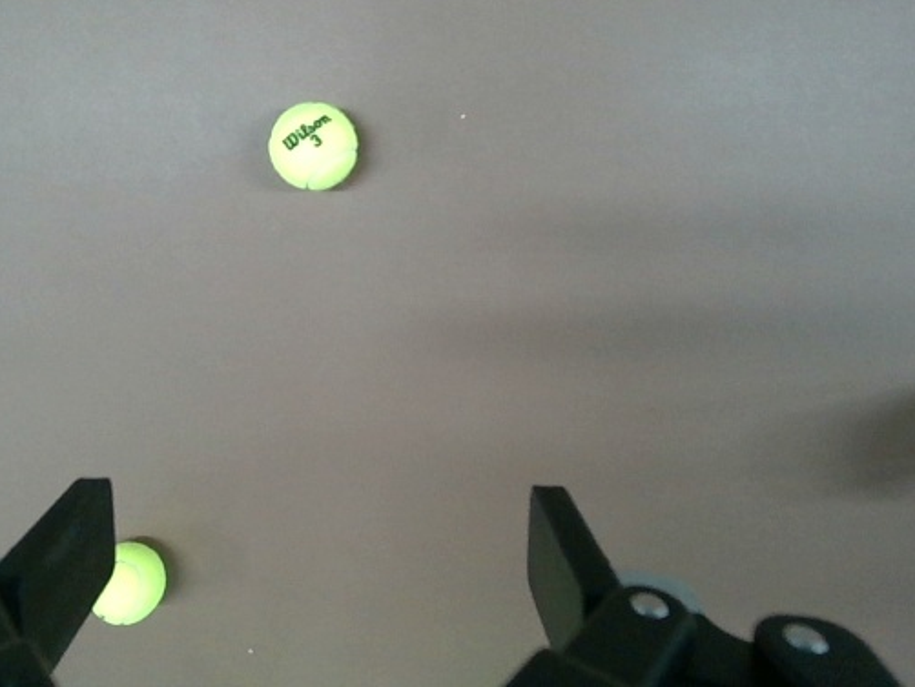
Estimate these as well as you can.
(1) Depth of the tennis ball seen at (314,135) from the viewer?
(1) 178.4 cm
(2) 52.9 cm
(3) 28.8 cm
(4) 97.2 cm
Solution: (2)
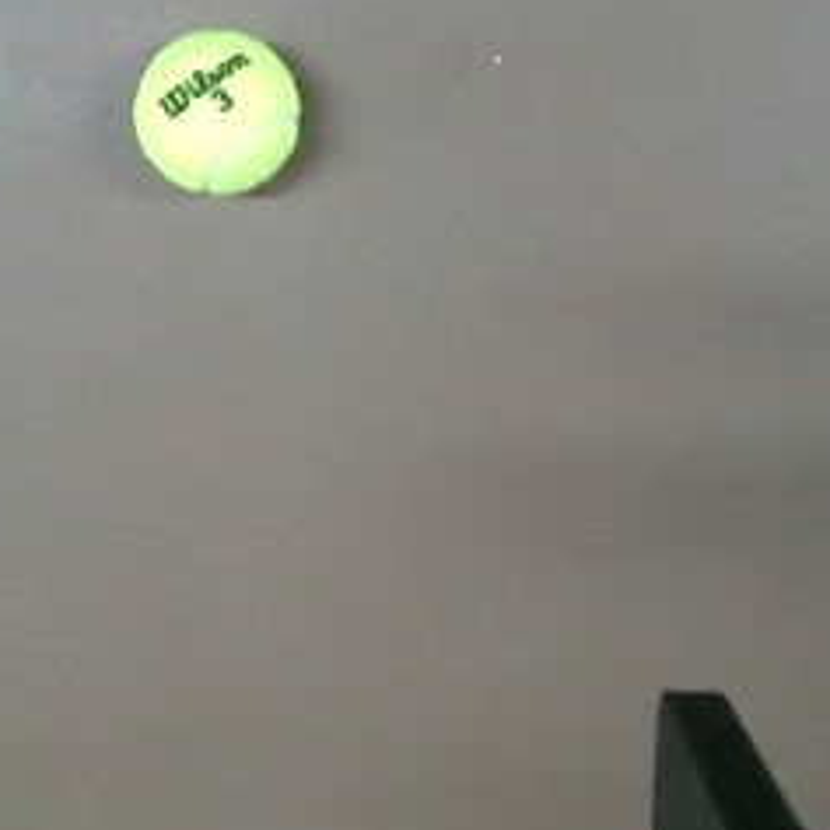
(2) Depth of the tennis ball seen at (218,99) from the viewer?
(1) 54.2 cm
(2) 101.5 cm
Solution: (1)
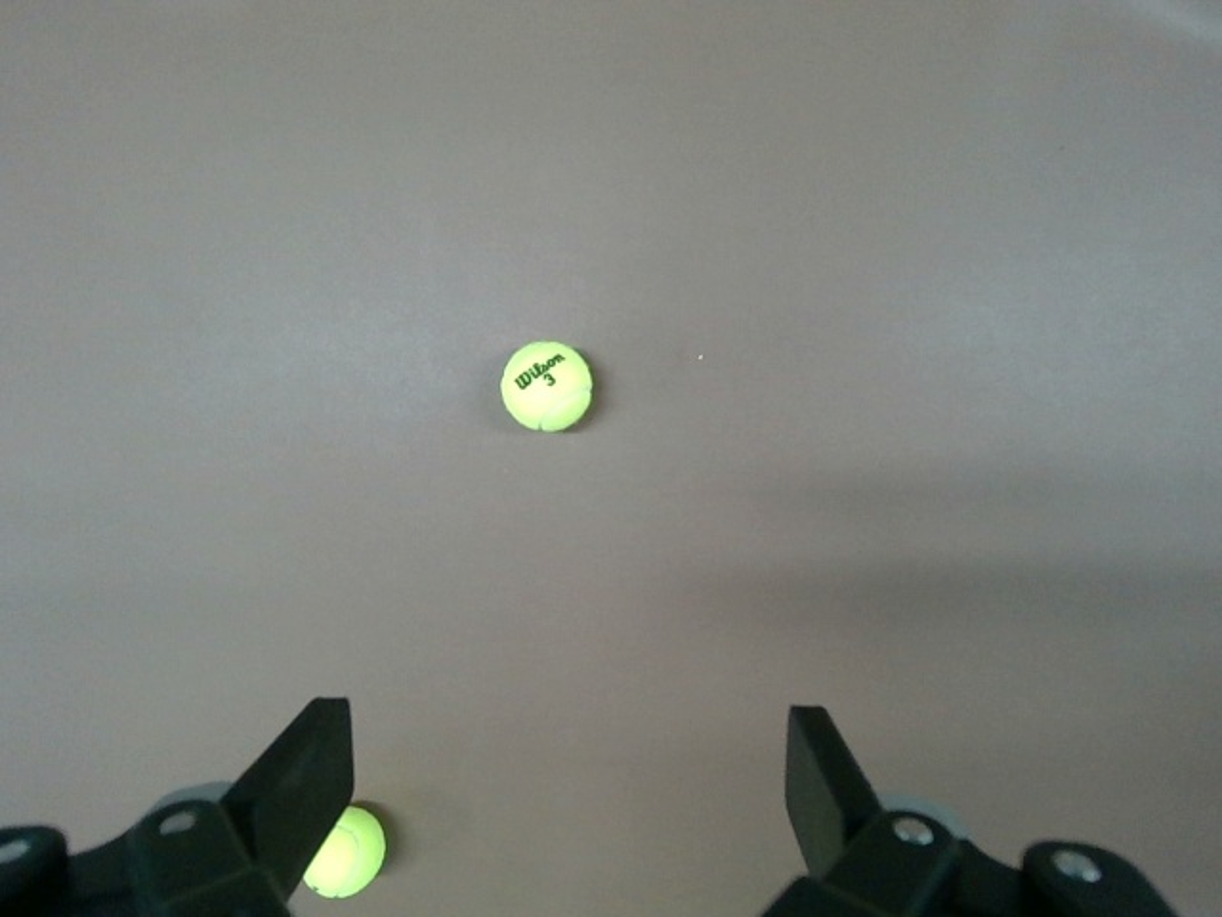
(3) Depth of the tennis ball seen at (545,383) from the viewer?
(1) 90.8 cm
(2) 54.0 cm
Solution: (2)
